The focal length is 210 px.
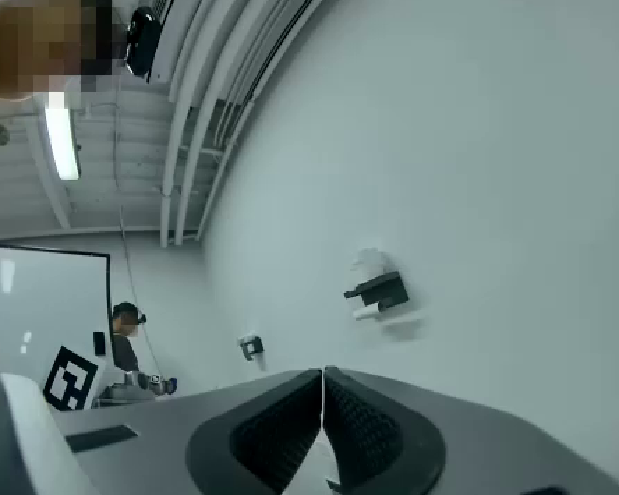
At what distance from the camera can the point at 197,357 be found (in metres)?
1.90

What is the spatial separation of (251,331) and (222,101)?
172.5 centimetres

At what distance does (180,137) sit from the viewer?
135.3 cm

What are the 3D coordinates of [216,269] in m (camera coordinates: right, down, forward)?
(-0.956, 0.221, 2.079)

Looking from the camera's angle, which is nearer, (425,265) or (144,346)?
(425,265)

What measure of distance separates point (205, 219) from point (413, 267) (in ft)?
7.50

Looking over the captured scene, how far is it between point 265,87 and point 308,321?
157.9 cm

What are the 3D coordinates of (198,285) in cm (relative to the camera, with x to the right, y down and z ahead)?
(-131.6, 43.1, 233.0)

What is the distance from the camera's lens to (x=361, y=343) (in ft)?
2.39

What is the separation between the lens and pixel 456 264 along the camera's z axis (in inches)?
19.17

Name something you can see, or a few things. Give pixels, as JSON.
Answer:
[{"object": "holder", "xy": [379, 290]}]

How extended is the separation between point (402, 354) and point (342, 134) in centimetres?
85.0

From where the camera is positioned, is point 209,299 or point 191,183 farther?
point 209,299

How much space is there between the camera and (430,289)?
543mm

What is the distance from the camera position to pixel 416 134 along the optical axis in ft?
1.85

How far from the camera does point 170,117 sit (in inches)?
55.10

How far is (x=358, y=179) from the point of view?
2.419 ft

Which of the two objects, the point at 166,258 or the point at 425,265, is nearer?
the point at 425,265
